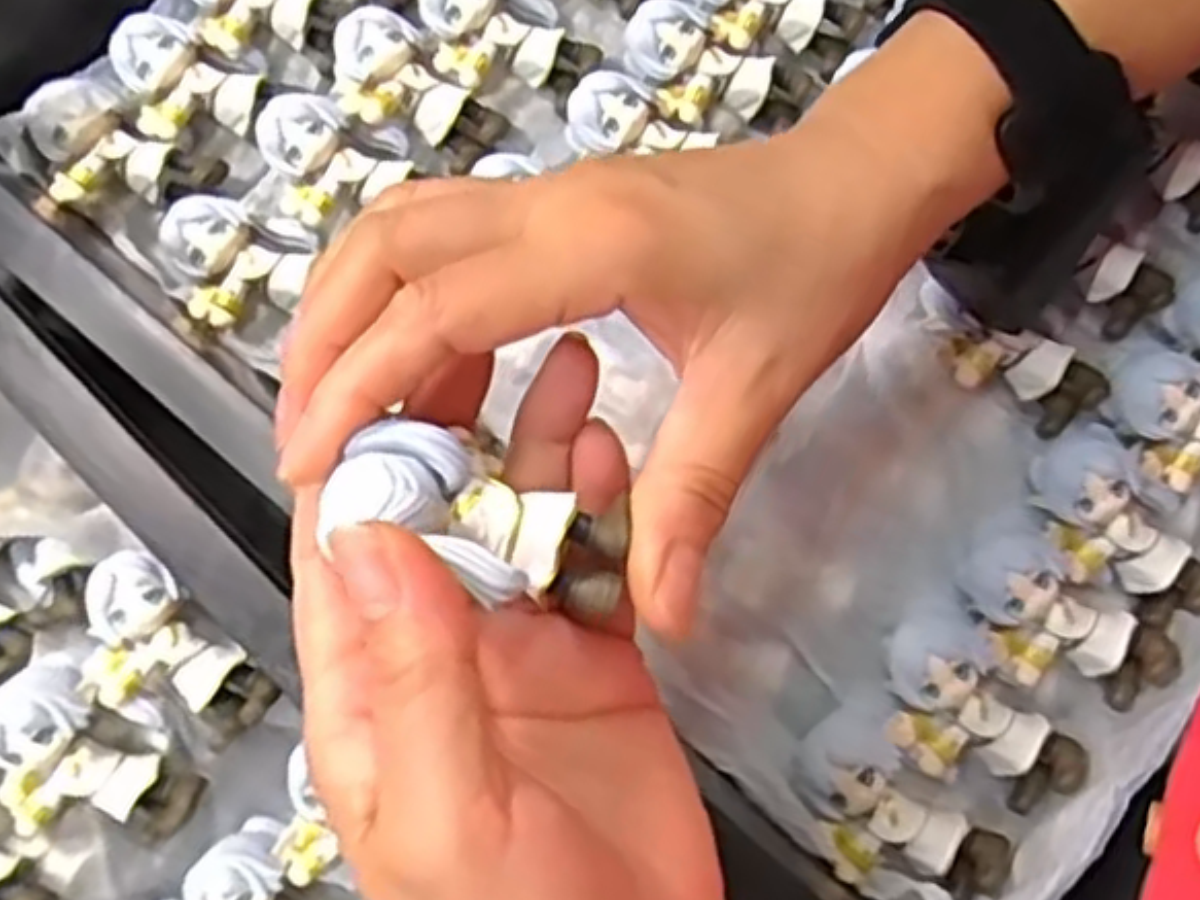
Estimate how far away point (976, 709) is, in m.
0.320
